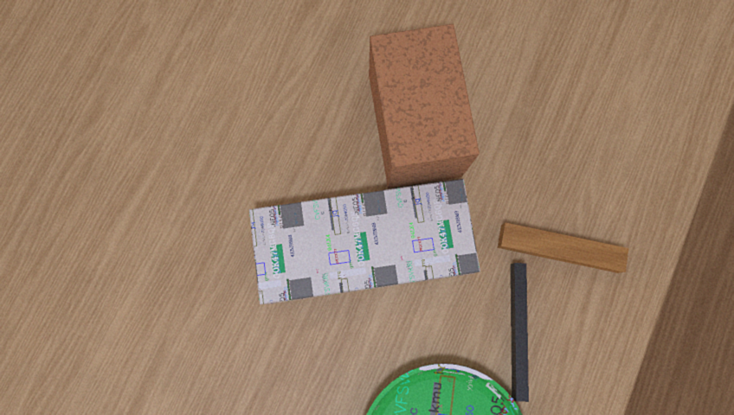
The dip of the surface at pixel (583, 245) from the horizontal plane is 0 degrees.
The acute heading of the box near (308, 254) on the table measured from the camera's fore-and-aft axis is 79 degrees.
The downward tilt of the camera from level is 80 degrees.
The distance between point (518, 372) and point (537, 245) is 9 cm.
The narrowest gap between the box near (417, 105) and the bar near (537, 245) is 5 cm.
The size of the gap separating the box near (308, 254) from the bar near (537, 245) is 2 cm.
